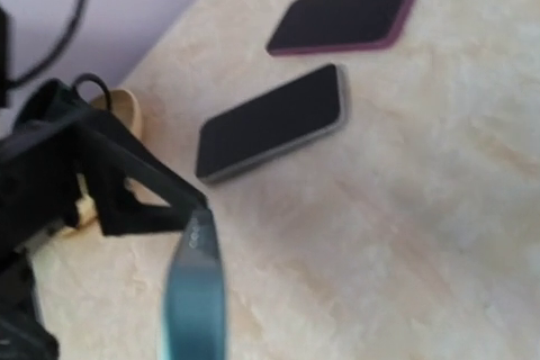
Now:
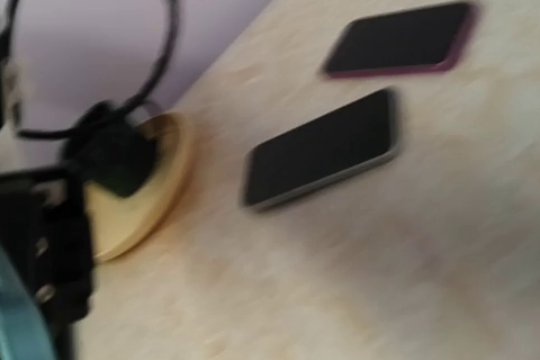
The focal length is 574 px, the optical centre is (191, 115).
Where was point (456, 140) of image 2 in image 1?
[397, 112]
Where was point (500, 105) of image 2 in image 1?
[437, 80]
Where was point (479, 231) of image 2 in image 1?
[421, 195]
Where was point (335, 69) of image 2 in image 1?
[281, 45]
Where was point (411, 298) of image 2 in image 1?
[361, 259]
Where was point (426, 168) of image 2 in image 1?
[370, 139]
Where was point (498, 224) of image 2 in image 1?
[438, 189]
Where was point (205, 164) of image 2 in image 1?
[156, 139]
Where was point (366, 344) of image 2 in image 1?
[321, 302]
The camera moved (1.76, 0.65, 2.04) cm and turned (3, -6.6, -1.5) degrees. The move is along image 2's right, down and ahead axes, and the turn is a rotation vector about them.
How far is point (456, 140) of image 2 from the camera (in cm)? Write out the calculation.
In image 1: (397, 112)
Lens distortion: too large to triangulate
Depth by eye ≈ 36.3 cm
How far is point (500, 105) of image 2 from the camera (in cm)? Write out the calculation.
In image 1: (437, 80)
Lens distortion: too large to triangulate
Depth by eye ≈ 35.1 cm
